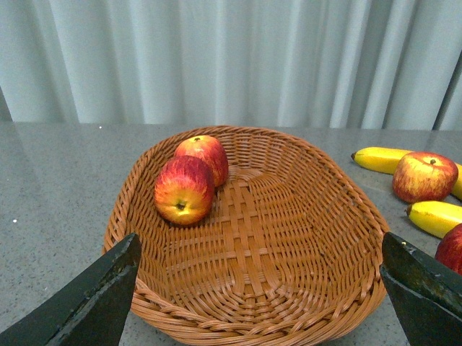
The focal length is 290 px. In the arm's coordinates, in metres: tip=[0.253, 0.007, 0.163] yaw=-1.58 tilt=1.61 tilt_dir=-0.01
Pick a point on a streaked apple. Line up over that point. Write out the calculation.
Streaked apple: at (184, 190)
Going straight down, the gripper lands: below the image
Gap right in the image ≈ -0.055 m
Gap up in the image ≈ 0.174 m
Image right, in the arm's axes = (cos(yaw), sin(yaw)) = (cos(-1.58), sin(-1.58)) = (-0.009, -1.000)
Image up, in the arm's axes = (-sin(yaw), cos(yaw)) = (1.000, -0.009)
Move = gap right × image right + gap up × image up = -0.055 × (-0.009, -1.000) + 0.174 × (1.000, -0.009) = (0.174, 0.053) m
New position = tip + move = (0.253, 0.007) + (0.174, 0.053) = (0.427, 0.060) m
Length of the move = √(0.174² + 0.053²) = 0.182 m
Already lined up (within 0.02 m)? 0.182 ≥ 0.02, so no
